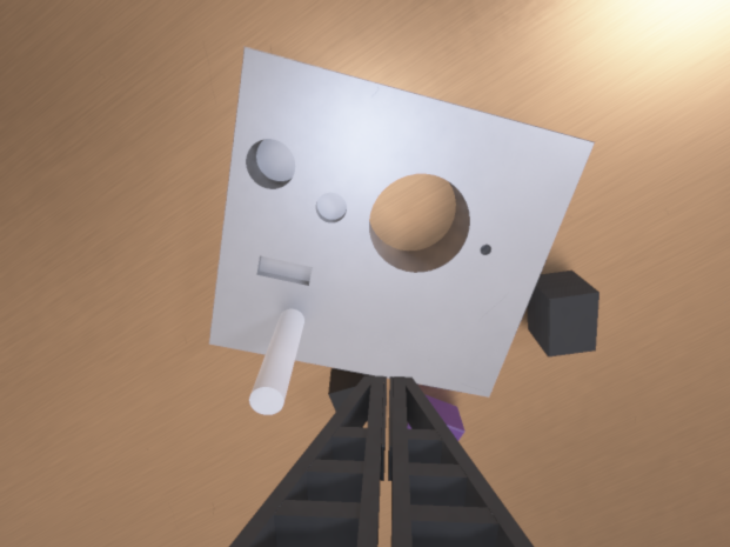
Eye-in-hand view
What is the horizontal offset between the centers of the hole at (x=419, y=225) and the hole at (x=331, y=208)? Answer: 43 mm
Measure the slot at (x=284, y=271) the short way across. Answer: 10 mm
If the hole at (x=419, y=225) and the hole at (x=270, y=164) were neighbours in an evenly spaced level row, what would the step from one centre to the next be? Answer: 74 mm
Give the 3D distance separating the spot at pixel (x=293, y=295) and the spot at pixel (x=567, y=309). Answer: 144 mm
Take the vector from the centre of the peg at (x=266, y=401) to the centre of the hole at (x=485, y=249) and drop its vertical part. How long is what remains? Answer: 105 mm
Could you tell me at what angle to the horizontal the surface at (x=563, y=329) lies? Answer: 0 deg
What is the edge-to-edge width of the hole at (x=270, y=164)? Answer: 22 mm
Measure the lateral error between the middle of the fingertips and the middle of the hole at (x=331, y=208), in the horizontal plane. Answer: 28 mm
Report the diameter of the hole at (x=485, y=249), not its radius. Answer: 6 mm
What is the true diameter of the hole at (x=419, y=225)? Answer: 49 mm
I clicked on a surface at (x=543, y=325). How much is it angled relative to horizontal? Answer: 89 deg
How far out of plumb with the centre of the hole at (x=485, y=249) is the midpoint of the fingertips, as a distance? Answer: 55 mm
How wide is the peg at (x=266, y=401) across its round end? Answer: 13 mm
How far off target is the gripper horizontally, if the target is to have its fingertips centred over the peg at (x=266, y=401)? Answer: 59 mm
